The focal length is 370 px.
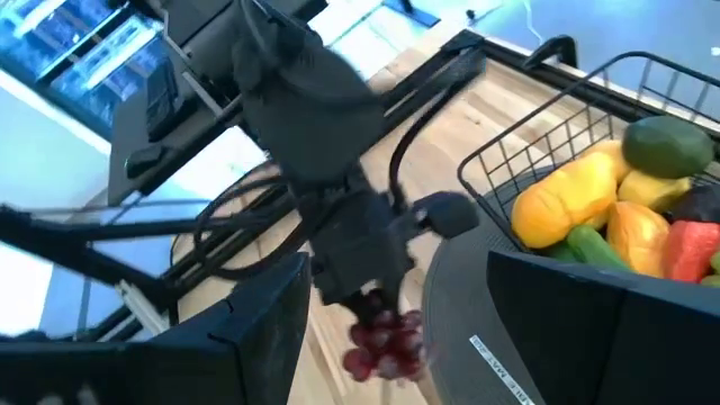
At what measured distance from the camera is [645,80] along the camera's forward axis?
0.469 meters

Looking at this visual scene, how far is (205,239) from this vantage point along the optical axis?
0.721 m

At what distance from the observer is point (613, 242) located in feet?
1.146

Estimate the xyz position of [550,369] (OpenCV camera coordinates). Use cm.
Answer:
(4.0, 3.6, 7.8)

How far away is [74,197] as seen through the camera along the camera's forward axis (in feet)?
10.396

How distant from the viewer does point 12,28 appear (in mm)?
2768

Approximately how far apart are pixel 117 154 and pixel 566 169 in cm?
115.0

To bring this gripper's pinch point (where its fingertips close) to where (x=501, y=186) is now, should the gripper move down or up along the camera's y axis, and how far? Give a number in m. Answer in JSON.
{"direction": "up", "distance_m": 0.043}

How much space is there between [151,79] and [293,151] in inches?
49.59

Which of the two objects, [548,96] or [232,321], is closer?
[232,321]

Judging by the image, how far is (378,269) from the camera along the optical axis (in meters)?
0.250

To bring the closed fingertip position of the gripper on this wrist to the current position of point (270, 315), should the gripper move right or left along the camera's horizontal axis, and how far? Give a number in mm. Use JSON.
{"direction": "left", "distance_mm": 30}

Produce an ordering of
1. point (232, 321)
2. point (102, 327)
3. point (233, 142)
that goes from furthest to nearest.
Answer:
point (233, 142) > point (102, 327) > point (232, 321)

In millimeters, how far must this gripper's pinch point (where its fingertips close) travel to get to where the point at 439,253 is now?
392

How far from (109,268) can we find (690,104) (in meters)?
0.840

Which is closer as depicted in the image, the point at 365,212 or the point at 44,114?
the point at 365,212

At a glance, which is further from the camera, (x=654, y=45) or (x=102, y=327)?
(x=654, y=45)

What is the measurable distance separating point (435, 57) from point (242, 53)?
1.777ft

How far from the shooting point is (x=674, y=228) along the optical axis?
1.044 feet

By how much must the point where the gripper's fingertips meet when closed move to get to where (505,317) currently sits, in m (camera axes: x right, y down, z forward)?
(0.026, 0.012, -0.012)

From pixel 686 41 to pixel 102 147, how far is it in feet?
13.153

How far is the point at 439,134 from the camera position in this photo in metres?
0.609

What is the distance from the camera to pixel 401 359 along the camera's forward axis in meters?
0.272

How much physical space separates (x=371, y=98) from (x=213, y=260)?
22.83 inches

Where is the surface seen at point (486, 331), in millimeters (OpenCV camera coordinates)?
(133, 143, 408)

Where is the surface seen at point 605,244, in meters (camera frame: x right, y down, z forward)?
(0.215, 0.037, 0.328)

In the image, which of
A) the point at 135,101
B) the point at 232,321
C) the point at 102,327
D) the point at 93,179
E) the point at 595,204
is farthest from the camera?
the point at 93,179
